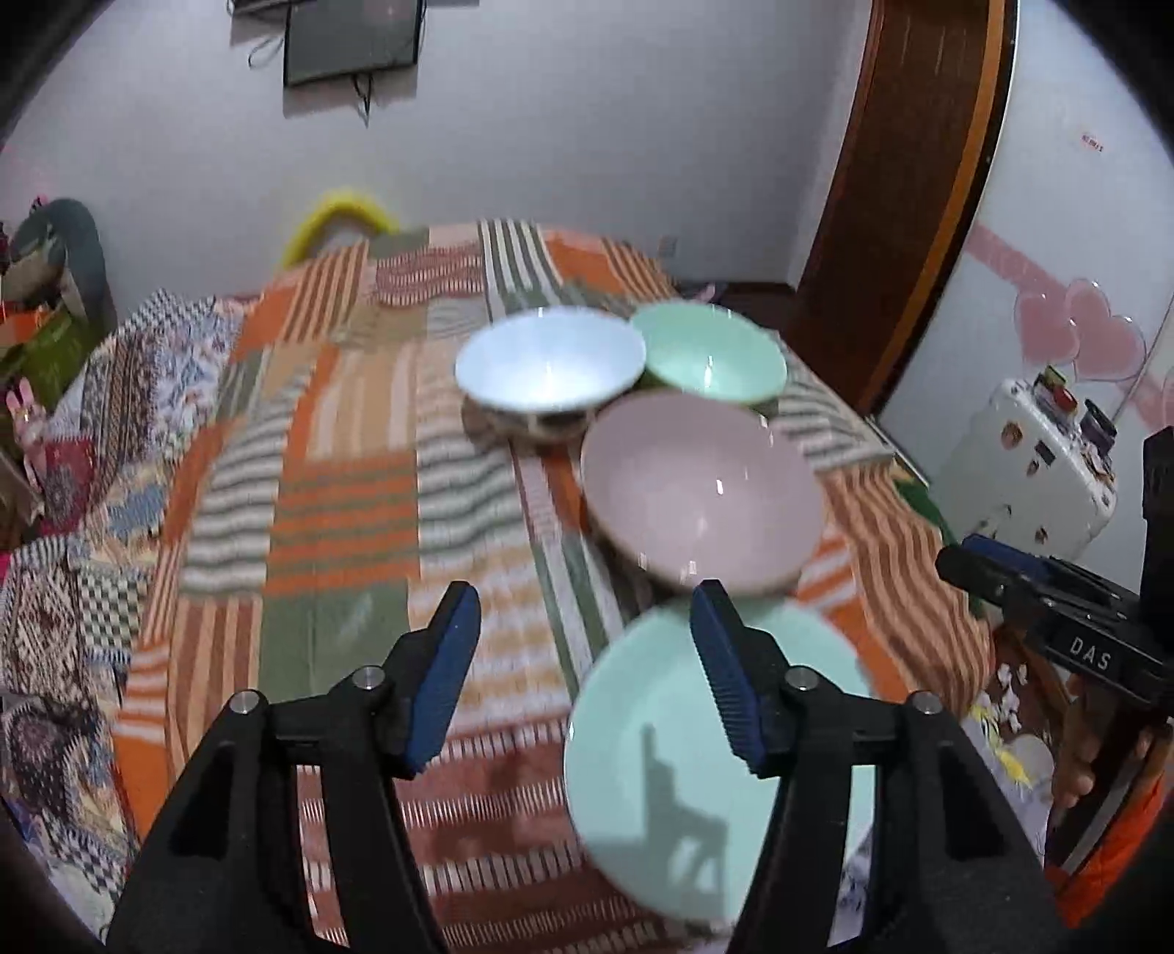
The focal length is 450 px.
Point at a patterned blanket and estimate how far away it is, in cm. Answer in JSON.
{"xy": [266, 548], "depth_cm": 25.9}
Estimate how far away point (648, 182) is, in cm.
146.1
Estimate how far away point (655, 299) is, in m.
0.685
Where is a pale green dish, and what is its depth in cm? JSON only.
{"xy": [670, 816], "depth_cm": 17.5}
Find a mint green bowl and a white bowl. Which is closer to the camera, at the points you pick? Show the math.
Mint green bowl: pixel (703, 349), depth ≈ 41.9 cm
White bowl: pixel (544, 359), depth ≈ 37.7 cm
Compare the depths: 37.7 < 41.9
Answer: white bowl
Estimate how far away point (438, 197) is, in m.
1.212
